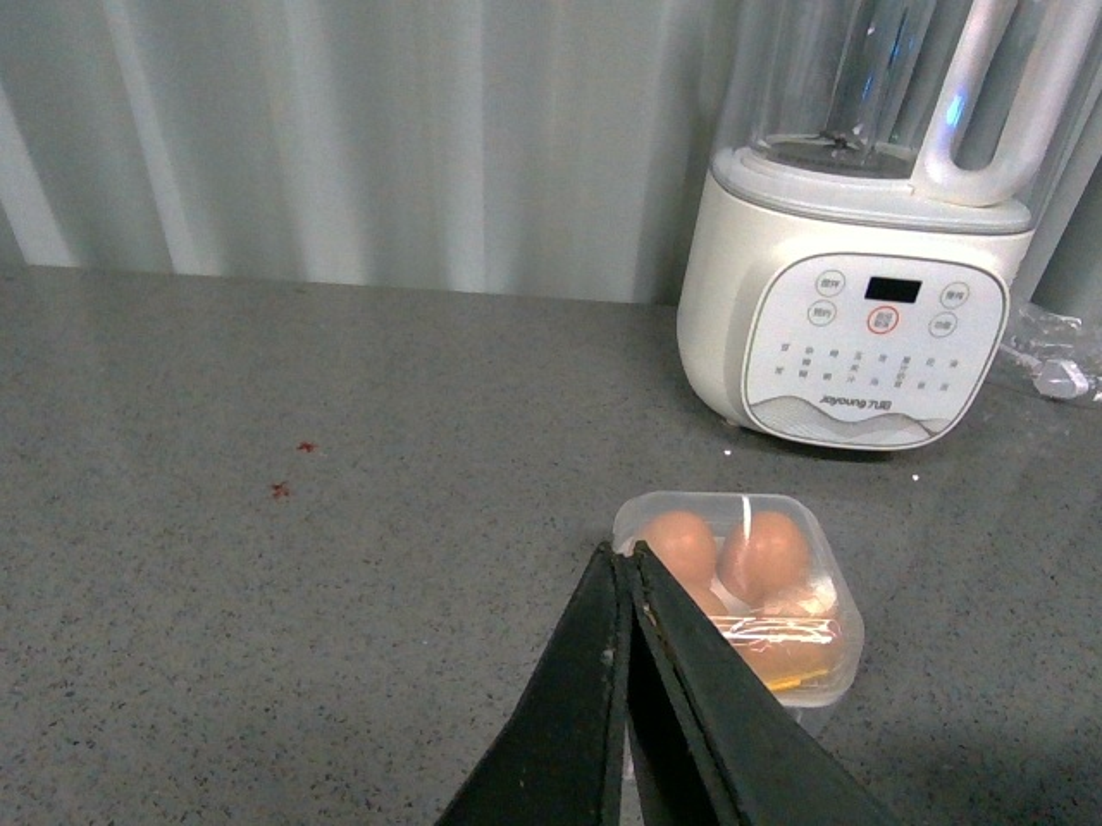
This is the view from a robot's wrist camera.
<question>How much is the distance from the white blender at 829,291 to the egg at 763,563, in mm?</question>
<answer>186 mm</answer>
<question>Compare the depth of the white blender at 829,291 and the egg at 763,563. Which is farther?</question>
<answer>The white blender</answer>
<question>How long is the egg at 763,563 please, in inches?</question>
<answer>1.7 in</answer>
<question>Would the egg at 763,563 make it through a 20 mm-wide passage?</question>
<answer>No</answer>
